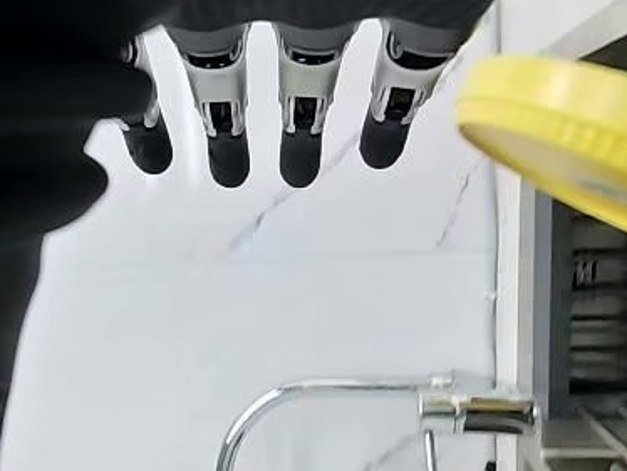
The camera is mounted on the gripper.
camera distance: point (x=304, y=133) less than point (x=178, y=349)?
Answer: Yes.
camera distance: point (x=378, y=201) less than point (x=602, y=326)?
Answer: No.
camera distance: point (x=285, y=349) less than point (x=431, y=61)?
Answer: No.
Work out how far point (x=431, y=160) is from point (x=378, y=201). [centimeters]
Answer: 7.7 cm.
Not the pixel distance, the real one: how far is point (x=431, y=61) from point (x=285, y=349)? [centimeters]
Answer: 57.7 cm.
